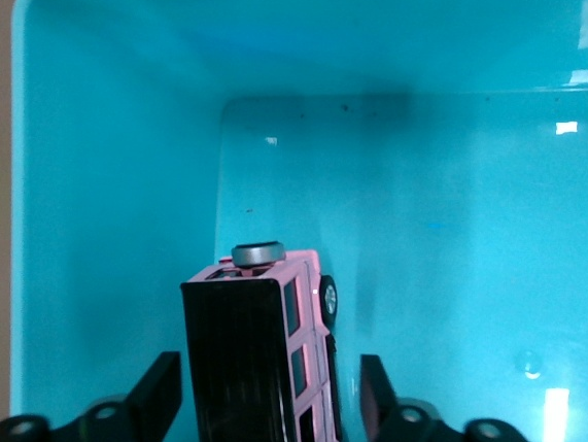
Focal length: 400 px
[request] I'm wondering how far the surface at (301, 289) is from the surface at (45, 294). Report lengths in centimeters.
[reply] 8.6cm
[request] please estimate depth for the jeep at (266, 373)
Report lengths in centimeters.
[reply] 14.1cm
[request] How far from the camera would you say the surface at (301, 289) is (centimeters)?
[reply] 15.3cm
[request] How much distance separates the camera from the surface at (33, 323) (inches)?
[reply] 4.8in
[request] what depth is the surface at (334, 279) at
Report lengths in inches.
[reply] 7.3in
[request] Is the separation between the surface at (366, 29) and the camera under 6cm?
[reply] no
